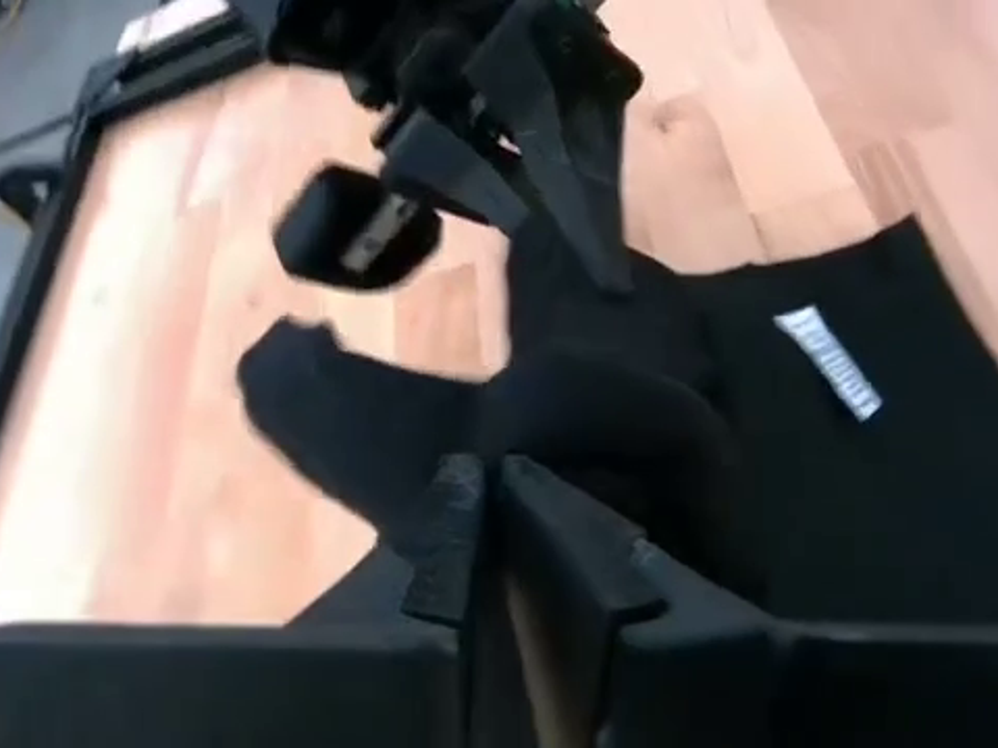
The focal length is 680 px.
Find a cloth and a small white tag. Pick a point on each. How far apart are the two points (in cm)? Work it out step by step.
Cloth: pixel (895, 518), depth ≈ 24.6 cm
Small white tag: pixel (803, 325), depth ≈ 29.5 cm
Offset in the image plane ≈ 7.6 cm
Depth offset = 29.5 - 24.6 = 4.9 cm
Total distance = sqrt(offset in the image plane^2 + depth offset^2) = sqrt(7.6^2 + 4.9^2) = 9.0 cm
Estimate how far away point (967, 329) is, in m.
0.27
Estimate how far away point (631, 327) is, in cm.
18.5
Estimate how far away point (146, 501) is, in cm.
39.8
